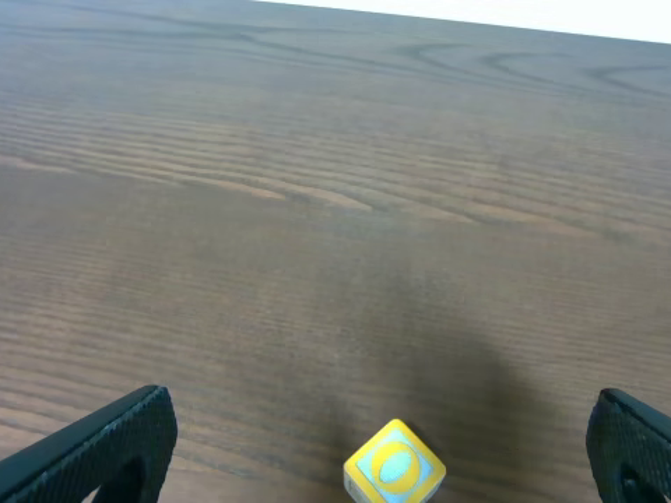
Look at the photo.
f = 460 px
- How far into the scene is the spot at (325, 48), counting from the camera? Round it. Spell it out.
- forty-eight centimetres
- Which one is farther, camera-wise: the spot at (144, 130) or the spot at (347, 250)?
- the spot at (144, 130)
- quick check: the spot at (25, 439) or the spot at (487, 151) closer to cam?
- the spot at (25, 439)
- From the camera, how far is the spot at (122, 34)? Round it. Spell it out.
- fifty centimetres
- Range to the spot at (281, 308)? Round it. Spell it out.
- twenty-six centimetres
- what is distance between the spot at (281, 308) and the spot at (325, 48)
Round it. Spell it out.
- thirty-three centimetres
